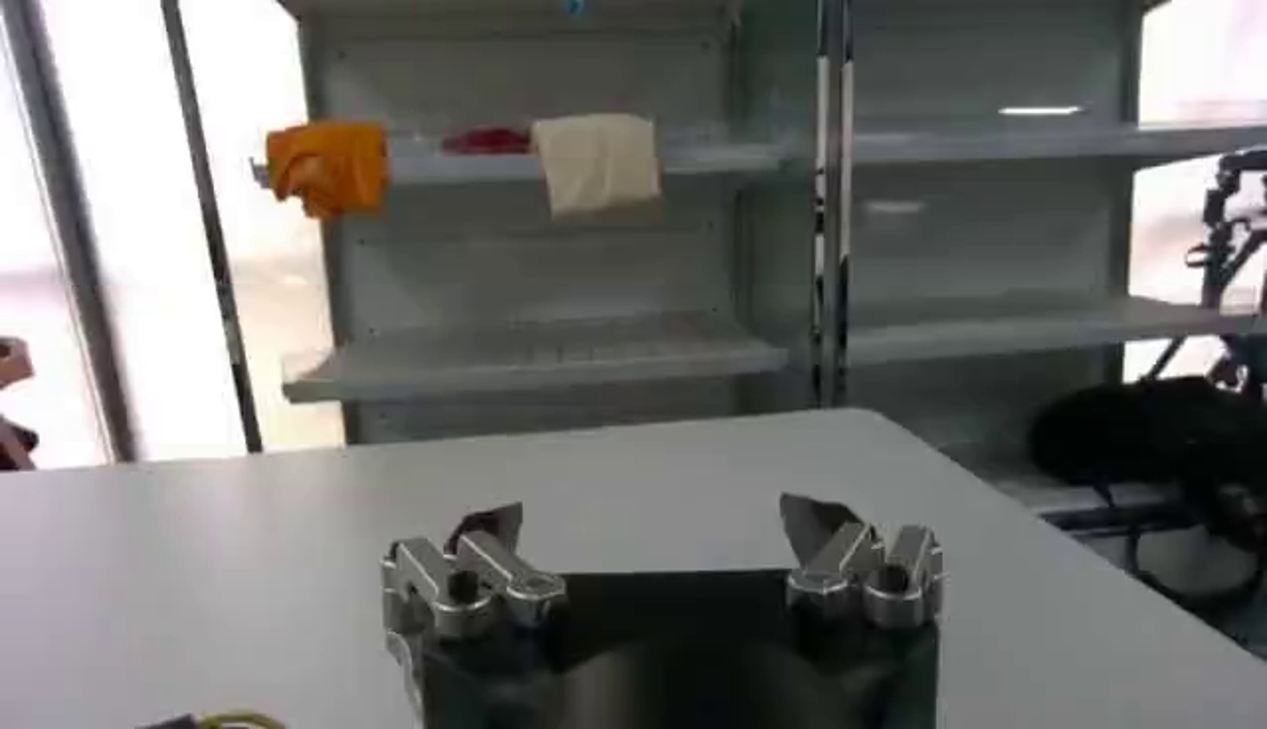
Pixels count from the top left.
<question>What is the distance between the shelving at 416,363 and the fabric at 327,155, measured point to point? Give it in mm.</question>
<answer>About 382 millimetres, straight-line.</answer>
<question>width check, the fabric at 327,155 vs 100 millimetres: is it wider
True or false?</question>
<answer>true</answer>
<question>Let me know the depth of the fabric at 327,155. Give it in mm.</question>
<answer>The depth is 1056 millimetres.</answer>
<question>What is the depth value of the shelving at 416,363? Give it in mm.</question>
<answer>It's roughly 1221 millimetres from the lens.</answer>
